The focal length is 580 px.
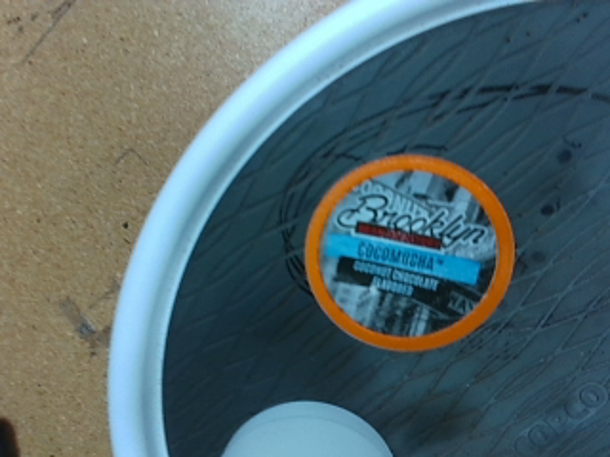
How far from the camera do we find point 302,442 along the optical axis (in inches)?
6.98

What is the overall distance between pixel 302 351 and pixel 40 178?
0.867 ft

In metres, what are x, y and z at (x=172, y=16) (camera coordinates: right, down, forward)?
(-0.085, -0.127, 0.352)

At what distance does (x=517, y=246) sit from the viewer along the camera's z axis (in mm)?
184

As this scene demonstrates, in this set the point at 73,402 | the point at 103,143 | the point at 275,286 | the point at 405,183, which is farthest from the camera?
the point at 73,402

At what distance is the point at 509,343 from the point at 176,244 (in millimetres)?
113

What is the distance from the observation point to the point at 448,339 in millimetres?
147

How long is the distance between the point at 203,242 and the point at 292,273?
0.03m

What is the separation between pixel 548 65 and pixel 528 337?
85 mm

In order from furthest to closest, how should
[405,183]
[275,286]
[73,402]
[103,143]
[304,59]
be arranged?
[73,402] > [103,143] > [275,286] > [304,59] > [405,183]

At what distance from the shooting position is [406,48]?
0.17 metres

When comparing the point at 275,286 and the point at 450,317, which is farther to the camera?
the point at 275,286

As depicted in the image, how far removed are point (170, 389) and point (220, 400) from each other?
0.02 metres

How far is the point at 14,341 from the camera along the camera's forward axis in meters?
0.41

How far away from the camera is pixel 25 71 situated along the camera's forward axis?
0.37 m

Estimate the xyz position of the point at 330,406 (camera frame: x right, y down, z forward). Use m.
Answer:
(0.005, 0.062, 0.201)

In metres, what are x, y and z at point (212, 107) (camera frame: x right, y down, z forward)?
(-0.063, -0.074, 0.361)

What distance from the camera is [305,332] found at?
19.7 cm

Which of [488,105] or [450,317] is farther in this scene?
[488,105]

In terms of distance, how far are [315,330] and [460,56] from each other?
9.8cm

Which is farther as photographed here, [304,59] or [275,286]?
[275,286]

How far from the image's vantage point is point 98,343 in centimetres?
40.5

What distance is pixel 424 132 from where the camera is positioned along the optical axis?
0.18 metres
